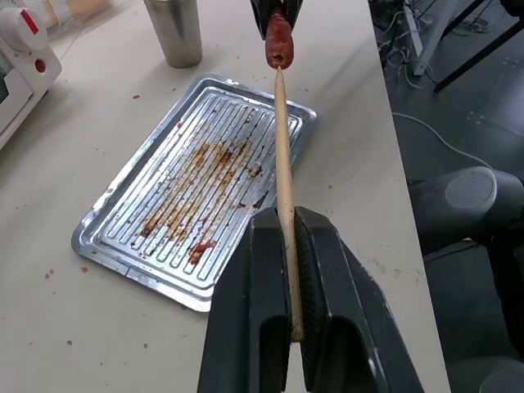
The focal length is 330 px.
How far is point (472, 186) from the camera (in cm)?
39.6
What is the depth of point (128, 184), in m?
0.282
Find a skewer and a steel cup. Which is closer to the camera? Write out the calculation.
Skewer: pixel (280, 139), depth ≈ 12.4 cm
Steel cup: pixel (173, 28), depth ≈ 34.1 cm
Comparison: 12.4 < 34.1
Closer: skewer
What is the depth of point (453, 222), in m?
0.402
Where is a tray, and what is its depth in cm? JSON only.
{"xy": [148, 255], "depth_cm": 24.3}
